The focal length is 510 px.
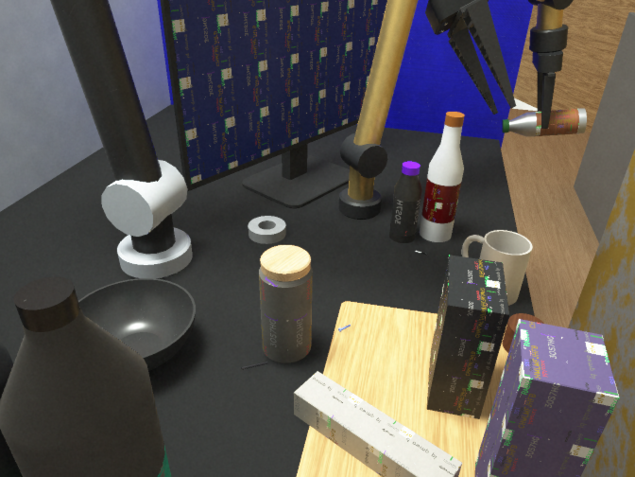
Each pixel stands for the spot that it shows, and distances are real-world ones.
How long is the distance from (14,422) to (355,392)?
1.331 feet

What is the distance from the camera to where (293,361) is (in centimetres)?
66.2

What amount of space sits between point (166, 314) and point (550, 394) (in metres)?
0.51

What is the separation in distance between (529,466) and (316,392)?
0.781ft

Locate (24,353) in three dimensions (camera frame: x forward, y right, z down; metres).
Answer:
(0.297, -0.167, 0.065)

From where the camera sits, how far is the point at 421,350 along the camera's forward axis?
2.267ft

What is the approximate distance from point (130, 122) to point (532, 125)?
0.84 meters

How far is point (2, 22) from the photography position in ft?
3.06

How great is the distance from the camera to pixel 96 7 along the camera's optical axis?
0.65 meters

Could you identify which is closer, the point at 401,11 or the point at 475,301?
the point at 475,301

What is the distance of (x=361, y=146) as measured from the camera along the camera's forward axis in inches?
36.60

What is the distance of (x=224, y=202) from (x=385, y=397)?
0.57m

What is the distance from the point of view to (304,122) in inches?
41.86

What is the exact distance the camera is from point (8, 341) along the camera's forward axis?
697 millimetres

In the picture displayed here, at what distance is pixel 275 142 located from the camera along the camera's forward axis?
3.338ft

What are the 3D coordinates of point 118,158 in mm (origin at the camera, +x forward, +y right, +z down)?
(735, -282, -113)

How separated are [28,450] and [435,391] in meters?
0.42

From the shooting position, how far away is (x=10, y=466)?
35.6cm

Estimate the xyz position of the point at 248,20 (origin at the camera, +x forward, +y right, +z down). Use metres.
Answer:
(0.859, -0.114, -0.365)
